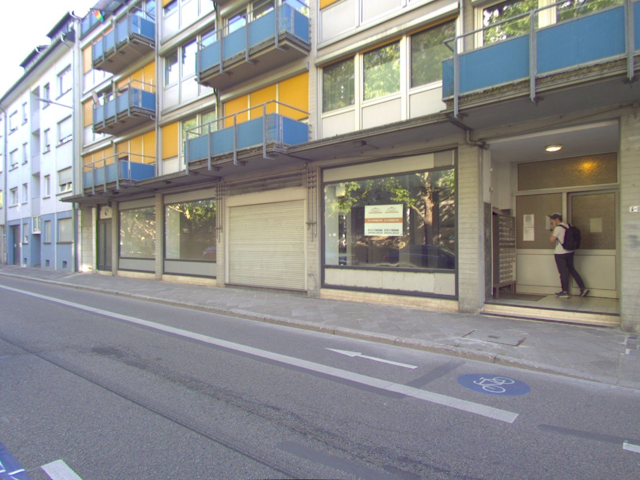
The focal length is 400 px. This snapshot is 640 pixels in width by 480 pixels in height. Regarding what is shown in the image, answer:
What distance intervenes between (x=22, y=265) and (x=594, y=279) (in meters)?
32.9

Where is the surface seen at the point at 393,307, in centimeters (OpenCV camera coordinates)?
(162, 145, 895)

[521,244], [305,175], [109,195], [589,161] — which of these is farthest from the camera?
[109,195]

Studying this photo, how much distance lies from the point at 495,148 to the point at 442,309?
3.44m

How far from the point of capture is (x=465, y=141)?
318 inches

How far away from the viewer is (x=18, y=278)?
1993 centimetres

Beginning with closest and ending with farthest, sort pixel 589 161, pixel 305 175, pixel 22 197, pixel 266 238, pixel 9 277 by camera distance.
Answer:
1. pixel 589 161
2. pixel 305 175
3. pixel 266 238
4. pixel 9 277
5. pixel 22 197

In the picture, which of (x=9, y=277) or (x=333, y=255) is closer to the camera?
(x=333, y=255)

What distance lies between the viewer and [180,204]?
48.2 ft

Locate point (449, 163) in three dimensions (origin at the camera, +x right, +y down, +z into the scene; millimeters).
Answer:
(2669, -1550, 8388)

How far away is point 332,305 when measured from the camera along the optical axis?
30.7 feet

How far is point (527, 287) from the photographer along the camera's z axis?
9645 millimetres

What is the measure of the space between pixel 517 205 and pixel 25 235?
102 ft

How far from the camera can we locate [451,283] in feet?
27.3

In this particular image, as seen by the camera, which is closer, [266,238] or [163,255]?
[266,238]

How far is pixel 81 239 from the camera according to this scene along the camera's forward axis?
20.4 metres

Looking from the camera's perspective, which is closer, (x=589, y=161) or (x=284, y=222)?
(x=589, y=161)

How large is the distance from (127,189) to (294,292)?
27.8 feet

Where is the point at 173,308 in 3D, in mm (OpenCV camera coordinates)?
(-3769, 1721, 10102)

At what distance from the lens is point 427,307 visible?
8635 millimetres

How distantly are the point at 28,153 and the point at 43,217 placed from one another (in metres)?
5.70

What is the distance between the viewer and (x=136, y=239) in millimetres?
18639

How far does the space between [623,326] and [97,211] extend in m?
20.5
